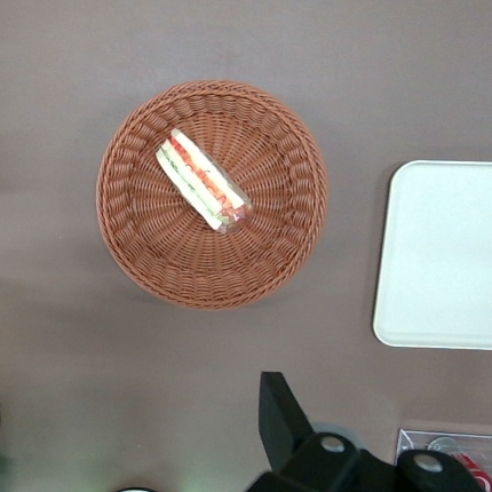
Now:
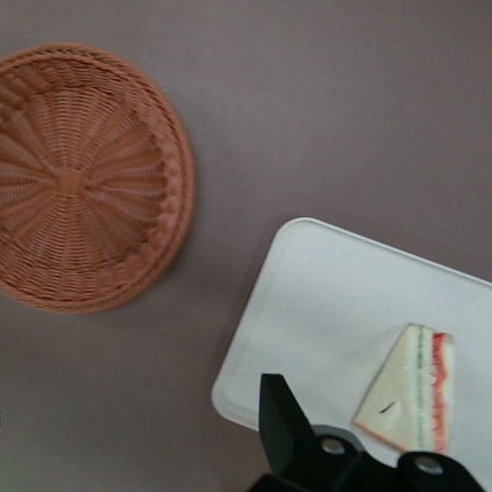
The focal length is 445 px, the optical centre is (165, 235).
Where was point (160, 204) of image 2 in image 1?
[289, 189]
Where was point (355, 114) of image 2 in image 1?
[427, 65]
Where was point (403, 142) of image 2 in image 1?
[473, 74]
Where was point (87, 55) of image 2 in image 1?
[205, 88]
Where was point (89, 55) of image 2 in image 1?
[207, 87]
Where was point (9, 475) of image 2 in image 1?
[216, 462]
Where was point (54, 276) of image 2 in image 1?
[214, 279]
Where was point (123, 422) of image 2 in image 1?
[303, 382]
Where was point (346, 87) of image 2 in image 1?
[413, 45]
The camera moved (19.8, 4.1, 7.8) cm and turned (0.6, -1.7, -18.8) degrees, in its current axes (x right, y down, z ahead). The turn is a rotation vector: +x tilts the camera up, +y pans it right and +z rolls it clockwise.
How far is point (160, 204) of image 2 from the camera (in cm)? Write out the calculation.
In image 1: (289, 189)
Lens distortion: small
With the camera's turn undone = (289, 189) rotated by (-0.6, 1.7, 18.8) degrees = (311, 238)
Shift in x = 311 - 160 = 151 px
Pixels from centre = 311 - 165 = 146 px
Depth = (focal length * move right - pixels from centre * move ahead) / shift = (445 * 19.8 - 146 * 7.8) / 151 = (8811 - 1138.8) / 151 = 7672.2 / 151 = 50.8 cm
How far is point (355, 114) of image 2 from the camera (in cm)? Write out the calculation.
In image 1: (427, 65)
Lens distortion: small
With the camera's turn undone = (427, 65) rotated by (-0.6, 1.7, 18.8) degrees = (485, 164)
Shift in x = 485 - 355 = 130 px
Pixels from centre = 485 - 165 = 320 px
Depth = (focal length * move right - pixels from centre * move ahead) / shift = (445 * 19.8 - 320 * 7.8) / 130 = (8811 - 2496) / 130 = 6315 / 130 = 48.6 cm
